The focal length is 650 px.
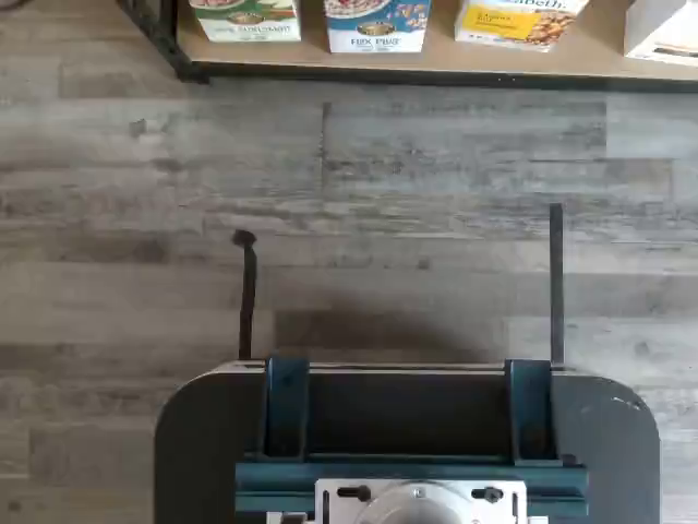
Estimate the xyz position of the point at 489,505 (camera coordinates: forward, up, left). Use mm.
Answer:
(592, -207, -117)

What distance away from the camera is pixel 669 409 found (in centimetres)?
96.8

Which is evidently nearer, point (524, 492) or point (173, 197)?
point (524, 492)

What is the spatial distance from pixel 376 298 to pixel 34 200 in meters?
0.537

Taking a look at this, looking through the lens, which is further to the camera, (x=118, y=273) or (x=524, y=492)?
(x=118, y=273)

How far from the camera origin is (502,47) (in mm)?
906

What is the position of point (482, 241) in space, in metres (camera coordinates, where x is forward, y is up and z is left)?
(0.979, 0.048, -0.185)

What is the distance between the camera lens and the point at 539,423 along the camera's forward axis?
0.628m

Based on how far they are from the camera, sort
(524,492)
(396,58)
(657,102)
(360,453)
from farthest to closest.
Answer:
(657,102) → (396,58) → (360,453) → (524,492)

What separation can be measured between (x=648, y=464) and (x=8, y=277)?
903mm

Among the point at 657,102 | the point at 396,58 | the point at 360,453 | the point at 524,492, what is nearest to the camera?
the point at 524,492

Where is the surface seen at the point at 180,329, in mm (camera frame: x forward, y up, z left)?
(991, -83, 268)

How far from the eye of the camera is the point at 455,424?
0.664 meters

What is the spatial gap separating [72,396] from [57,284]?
0.558 ft

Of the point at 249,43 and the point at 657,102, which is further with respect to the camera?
the point at 657,102

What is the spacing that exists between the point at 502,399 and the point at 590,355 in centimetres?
36.6

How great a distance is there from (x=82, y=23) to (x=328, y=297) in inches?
21.95

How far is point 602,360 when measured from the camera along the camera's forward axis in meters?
0.972

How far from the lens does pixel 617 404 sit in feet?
2.184

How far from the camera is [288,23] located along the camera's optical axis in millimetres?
848

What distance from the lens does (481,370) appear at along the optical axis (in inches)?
27.32

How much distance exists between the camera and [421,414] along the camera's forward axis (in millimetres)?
666

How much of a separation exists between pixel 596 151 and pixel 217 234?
577mm
